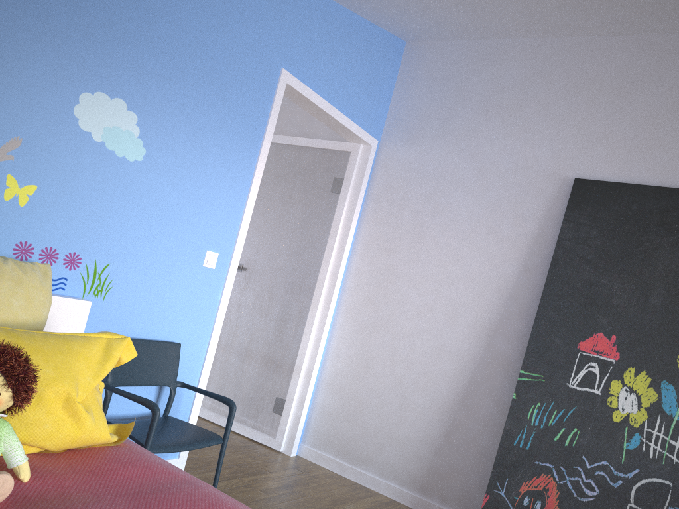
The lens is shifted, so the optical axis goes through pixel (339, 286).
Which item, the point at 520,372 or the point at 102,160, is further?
the point at 520,372

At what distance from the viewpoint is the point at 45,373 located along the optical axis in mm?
1518

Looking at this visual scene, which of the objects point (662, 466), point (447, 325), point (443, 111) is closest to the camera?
point (662, 466)

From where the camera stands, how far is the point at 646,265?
2.87m

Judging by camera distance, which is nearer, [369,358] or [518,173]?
[518,173]

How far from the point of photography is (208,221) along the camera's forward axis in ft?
9.20

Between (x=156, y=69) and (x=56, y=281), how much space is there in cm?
94

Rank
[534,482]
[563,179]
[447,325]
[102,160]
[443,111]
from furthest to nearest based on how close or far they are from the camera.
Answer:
[443,111]
[447,325]
[563,179]
[534,482]
[102,160]

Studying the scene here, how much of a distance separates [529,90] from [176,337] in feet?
7.90

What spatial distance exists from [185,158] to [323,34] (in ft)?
3.81

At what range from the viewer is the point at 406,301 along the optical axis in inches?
142

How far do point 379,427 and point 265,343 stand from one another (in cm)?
97

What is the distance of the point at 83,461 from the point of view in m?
1.58

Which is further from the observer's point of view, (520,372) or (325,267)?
(325,267)

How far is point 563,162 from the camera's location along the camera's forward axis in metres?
3.23

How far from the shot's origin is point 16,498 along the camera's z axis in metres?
1.28

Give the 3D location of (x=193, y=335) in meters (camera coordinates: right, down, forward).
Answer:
(-0.72, 0.24, 2.88)

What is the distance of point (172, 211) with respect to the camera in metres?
2.62

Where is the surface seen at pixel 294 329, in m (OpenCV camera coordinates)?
(-0.30, 0.28, 3.88)

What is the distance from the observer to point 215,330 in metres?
2.98

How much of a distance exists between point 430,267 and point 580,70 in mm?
1373

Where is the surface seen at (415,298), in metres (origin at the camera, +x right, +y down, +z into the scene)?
(0.46, 0.07, 3.58)

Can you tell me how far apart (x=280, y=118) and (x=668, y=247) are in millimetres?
2768
